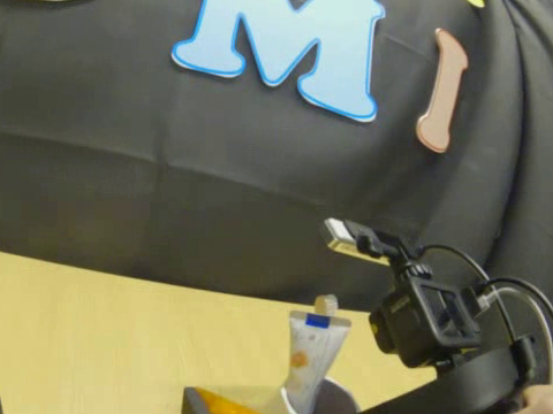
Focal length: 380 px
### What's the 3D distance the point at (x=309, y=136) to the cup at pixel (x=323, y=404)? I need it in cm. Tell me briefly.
Around 55.0 centimetres, point to point.

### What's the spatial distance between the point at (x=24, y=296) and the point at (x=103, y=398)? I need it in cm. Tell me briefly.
About 22.0 centimetres, straight-line.

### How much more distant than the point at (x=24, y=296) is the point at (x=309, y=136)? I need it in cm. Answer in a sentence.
Depth difference is 33.8 centimetres.

